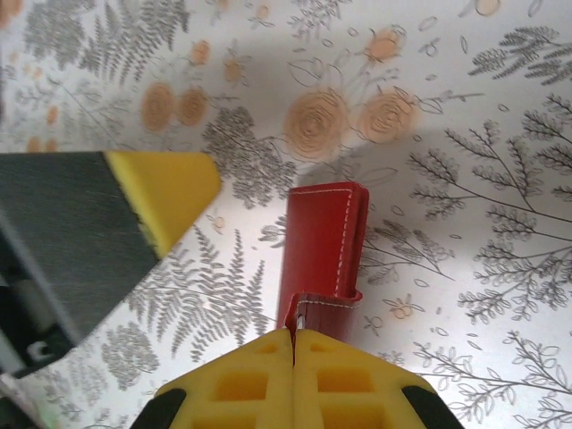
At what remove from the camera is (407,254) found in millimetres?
172

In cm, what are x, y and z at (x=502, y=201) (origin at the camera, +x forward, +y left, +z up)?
(15.1, -9.4, 0.6)

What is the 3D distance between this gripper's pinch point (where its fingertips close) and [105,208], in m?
0.065

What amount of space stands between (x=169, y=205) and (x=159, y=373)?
0.683 feet

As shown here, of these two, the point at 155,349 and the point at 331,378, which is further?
the point at 155,349

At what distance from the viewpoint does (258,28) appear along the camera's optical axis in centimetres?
22.7

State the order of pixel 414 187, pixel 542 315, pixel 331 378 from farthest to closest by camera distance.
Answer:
1. pixel 414 187
2. pixel 542 315
3. pixel 331 378

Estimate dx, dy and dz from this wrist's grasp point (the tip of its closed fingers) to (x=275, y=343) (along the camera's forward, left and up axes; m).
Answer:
(-0.012, 0.004, 0.005)

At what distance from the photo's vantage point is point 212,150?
0.244 meters

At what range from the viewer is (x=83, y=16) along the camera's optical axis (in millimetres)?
346

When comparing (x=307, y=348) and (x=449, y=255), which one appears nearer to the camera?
(x=307, y=348)

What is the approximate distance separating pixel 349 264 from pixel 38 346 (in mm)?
103

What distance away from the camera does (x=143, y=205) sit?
4.00 inches

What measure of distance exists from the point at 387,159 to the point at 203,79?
15.1 centimetres

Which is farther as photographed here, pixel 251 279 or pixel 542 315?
pixel 251 279

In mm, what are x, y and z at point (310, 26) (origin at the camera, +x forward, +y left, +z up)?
(206, -13, 112)

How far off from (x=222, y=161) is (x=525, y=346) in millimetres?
195

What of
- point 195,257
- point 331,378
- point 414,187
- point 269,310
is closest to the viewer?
point 331,378

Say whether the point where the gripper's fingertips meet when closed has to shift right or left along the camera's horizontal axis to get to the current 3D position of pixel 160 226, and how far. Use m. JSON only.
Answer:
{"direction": "left", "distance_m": 0.039}

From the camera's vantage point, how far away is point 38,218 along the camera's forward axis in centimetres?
9.4

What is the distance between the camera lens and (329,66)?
0.199 meters

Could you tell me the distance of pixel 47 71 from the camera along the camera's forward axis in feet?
1.250

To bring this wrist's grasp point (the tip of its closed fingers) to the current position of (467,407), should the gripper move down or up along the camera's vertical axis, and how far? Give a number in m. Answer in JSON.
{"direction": "down", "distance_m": 0.051}

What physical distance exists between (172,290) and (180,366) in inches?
2.16

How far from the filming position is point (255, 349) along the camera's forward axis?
79 mm

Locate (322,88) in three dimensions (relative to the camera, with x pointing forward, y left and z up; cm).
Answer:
(20.0, -1.9, 7.3)

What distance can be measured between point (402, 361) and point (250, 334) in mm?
94
